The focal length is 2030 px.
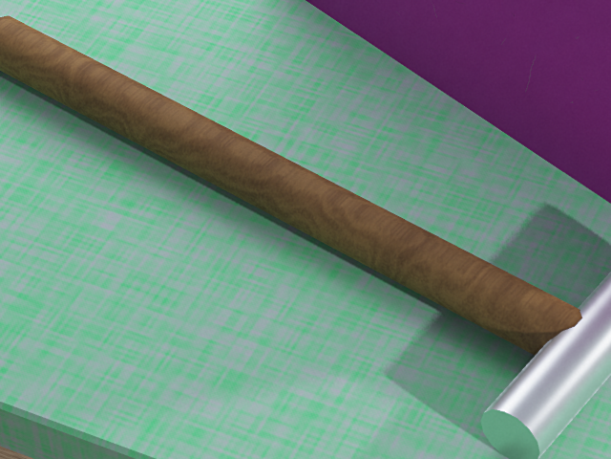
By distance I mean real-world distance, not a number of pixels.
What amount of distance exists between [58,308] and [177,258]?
0.181ft

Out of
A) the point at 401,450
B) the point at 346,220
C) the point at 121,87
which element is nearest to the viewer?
the point at 401,450

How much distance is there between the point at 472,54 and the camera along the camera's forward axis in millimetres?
896

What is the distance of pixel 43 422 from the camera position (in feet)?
2.630

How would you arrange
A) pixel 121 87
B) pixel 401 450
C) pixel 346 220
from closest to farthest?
pixel 401 450 < pixel 346 220 < pixel 121 87

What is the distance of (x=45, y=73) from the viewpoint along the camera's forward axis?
36.04 inches

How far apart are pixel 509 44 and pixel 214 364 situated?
0.190m

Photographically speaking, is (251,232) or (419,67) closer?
(251,232)

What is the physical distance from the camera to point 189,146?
0.877 meters

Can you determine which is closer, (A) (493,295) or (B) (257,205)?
(A) (493,295)

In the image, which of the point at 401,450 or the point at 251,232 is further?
the point at 251,232

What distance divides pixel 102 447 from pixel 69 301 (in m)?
0.078

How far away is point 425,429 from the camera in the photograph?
31.14 inches

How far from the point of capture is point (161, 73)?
0.944 meters

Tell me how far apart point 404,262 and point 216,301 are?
0.264 feet

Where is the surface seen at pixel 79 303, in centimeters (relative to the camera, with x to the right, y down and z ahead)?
(-9.4, 3.1, 84.4)

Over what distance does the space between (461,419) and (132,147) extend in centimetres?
21.2

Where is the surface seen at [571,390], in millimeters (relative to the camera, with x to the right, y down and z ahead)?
(101, 61, 774)

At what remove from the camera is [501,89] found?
89.2 centimetres

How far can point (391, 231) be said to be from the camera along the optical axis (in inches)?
32.73

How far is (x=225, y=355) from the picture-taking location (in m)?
0.821

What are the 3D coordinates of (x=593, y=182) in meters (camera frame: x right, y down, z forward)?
(0.124, -0.020, 0.876)

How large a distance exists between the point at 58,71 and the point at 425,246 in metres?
0.198
